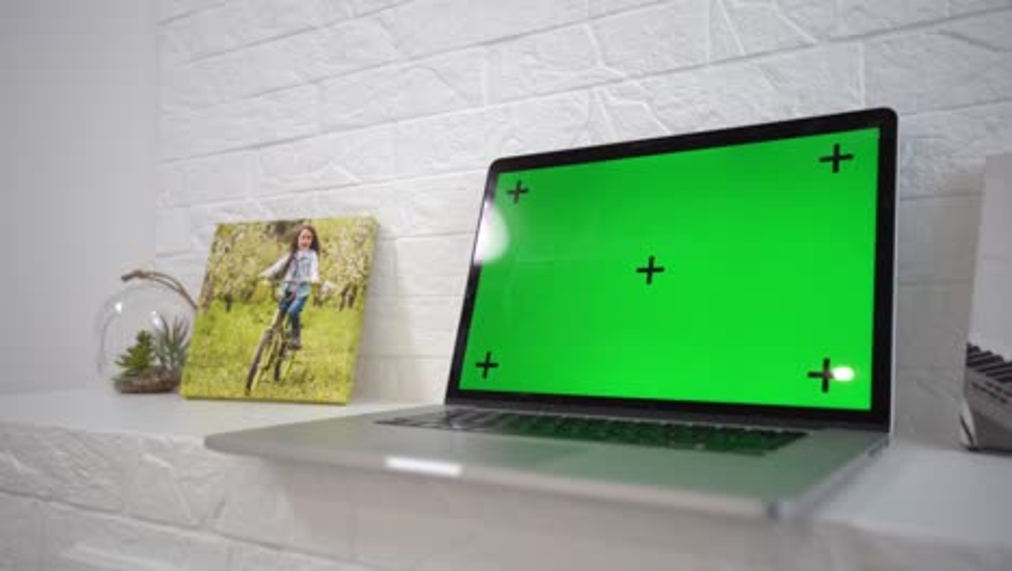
(1) 10 in of clearance, enough for the glass terrarium?
Solution: Yes.
(2) In this image, is the framed canvas photo narrower than 4.1 in?
Solution: No.
(3) What is the true length of the laptop keyboard, not its size in pixels, in inches? Use a full sentence.
Solution: Taking its longest dimension, the laptop keyboard measures about 11.0 in.
(4) If you measured the laptop screen bezel with a tape, what would you get along its longest side, in inches? Use a full sentence.
Solution: In the real world, the longest dimension of the laptop screen bezel is about 11.7 in.
(5) Which sits closer to the camera, the laptop keyboard or the framed canvas photo, in this frame? Use a full sentence.
Solution: Weighing the laptop keyboard against the framed canvas photo for camera distance, the nearer is the laptop keyboard.
(6) how long is the green laptop screen actually, not in the image
(Unit: inches) Use a full sentence.
Solution: Measured along its longest side, the green laptop screen is about 12.0 in.
